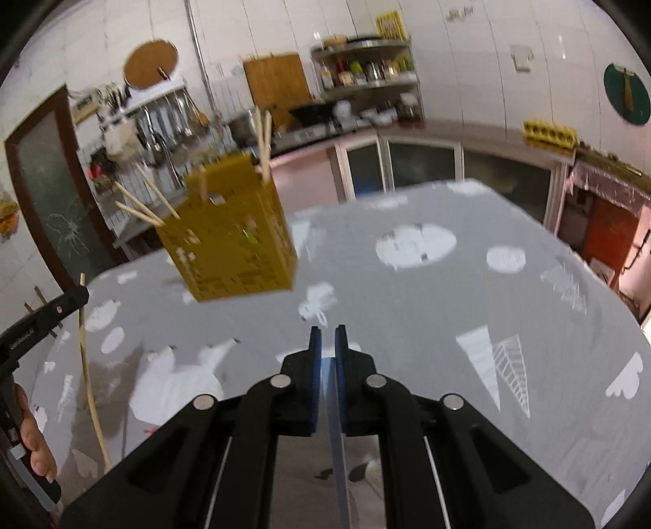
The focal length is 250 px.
What's the camera depth reading for the spot at pixel (374, 174)?
145.3 centimetres from the camera.

Please compare the spot at pixel (512, 300) and the spot at pixel (329, 258) and say which is nearer to the camera.
The spot at pixel (512, 300) is in front.

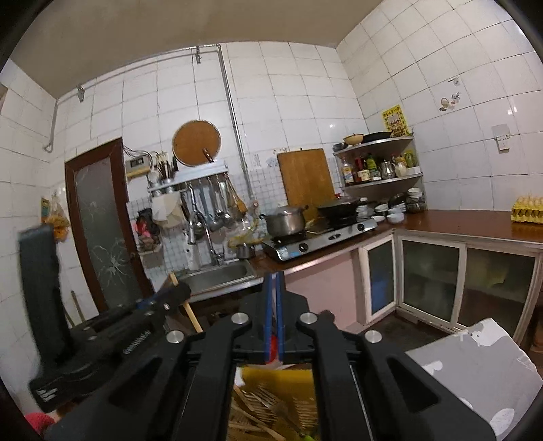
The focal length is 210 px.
What's the camera depth reading for the spot at pixel (373, 87)?
154.5 centimetres from the camera.

Please compare the spot at pixel (165, 181) and the spot at pixel (313, 319) and say which is nearer to the camera.
The spot at pixel (313, 319) is in front.

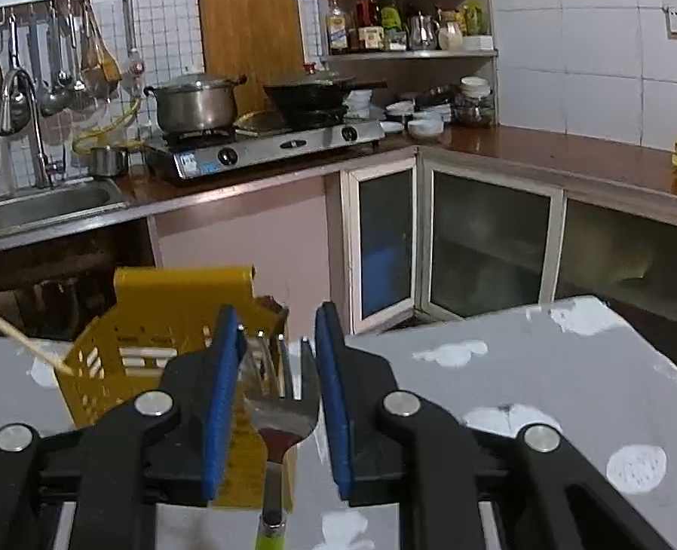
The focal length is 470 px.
What's the camera depth reading for the spot at pixel (532, 112)?
167.9 centimetres from the camera.

Please compare the spot at pixel (29, 255) and the spot at pixel (373, 327) and say which is nearer to the camera.
The spot at pixel (29, 255) is in front.

